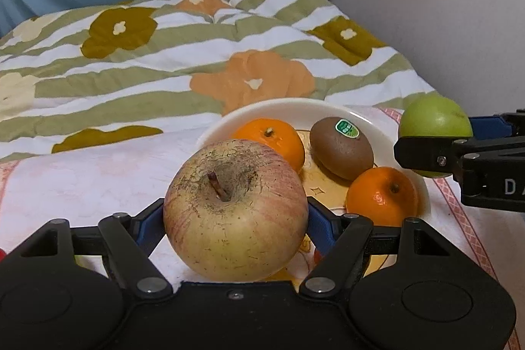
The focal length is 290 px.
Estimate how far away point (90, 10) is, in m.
0.85
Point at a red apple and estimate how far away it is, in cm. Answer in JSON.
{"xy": [236, 209], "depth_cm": 11.1}
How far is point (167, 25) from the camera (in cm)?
73.8
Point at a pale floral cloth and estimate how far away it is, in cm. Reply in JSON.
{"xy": [96, 179], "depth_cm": 25.0}
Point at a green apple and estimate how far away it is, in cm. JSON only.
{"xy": [434, 117], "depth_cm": 13.4}
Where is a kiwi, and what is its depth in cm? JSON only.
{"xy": [341, 147], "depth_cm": 22.3}
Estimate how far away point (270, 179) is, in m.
0.12
